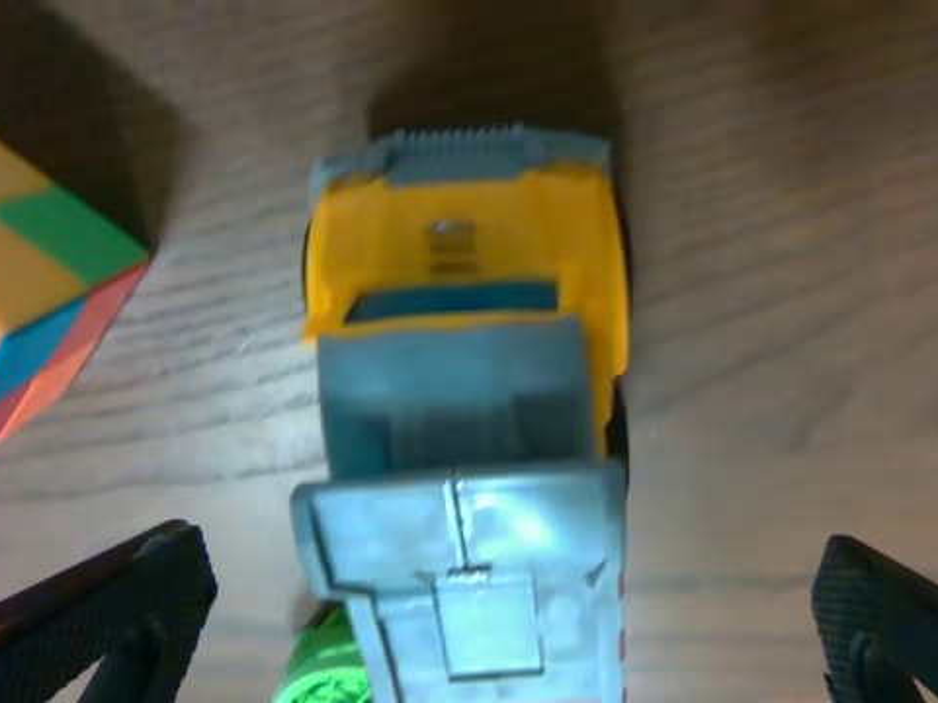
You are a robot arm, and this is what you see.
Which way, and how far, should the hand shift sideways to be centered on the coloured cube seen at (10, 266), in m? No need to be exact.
Left: 0.09 m.
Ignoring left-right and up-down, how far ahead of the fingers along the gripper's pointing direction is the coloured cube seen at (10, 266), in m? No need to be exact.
0.04 m.
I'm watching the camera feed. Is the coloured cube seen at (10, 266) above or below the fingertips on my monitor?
Above.
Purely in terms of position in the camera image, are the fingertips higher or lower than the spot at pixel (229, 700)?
Higher.
